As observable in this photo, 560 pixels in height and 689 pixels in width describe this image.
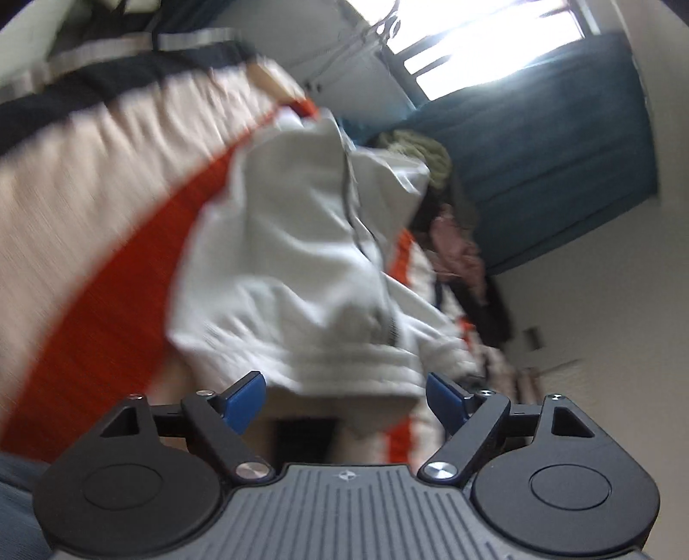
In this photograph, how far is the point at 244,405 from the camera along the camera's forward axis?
0.115 metres

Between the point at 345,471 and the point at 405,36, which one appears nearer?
the point at 345,471

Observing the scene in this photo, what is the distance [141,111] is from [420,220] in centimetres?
148.3

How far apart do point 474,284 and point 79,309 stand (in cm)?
185.1

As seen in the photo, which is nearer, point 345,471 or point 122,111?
point 345,471

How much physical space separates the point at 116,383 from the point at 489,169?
2099 mm

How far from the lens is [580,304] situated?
1753 millimetres

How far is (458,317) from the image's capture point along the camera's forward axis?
101.4cm

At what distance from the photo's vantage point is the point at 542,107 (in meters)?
1.416

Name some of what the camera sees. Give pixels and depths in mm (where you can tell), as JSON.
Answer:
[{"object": "striped bed cover", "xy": [87, 224], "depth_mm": 172}, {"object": "white jacket", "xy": [302, 267]}]

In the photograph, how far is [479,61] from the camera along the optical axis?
144.2 cm

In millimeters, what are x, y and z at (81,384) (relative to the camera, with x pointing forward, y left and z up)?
(146, 167, -54)

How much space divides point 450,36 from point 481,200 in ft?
3.640

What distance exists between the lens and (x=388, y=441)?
16.54 inches

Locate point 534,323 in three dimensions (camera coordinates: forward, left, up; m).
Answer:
(1.941, -1.271, -0.164)

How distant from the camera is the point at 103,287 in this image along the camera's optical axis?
0.179 meters

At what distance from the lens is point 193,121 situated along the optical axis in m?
0.297

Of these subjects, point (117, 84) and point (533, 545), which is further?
point (117, 84)
